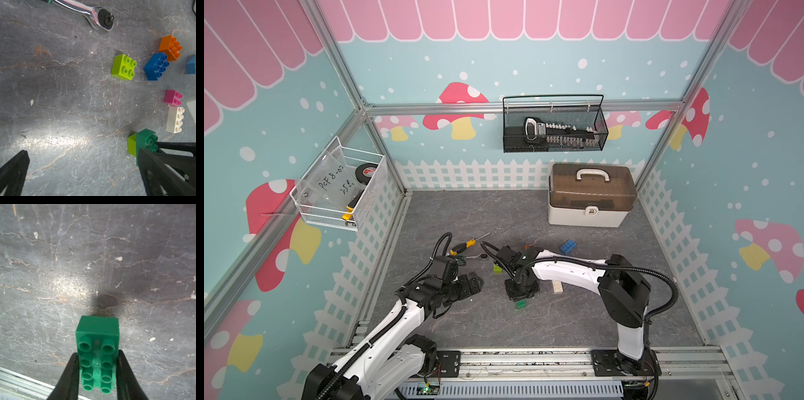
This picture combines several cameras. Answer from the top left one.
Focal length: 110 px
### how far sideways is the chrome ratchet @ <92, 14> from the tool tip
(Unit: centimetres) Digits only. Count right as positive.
+1.5

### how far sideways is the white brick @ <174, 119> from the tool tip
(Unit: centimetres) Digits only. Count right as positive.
+23.5

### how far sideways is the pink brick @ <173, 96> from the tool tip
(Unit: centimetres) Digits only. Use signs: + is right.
+21.7

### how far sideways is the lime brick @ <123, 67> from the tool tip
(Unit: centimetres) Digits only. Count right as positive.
+6.6

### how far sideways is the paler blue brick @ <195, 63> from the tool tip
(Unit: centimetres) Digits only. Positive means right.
+31.4

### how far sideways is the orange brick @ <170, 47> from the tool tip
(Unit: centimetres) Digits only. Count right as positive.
+18.6

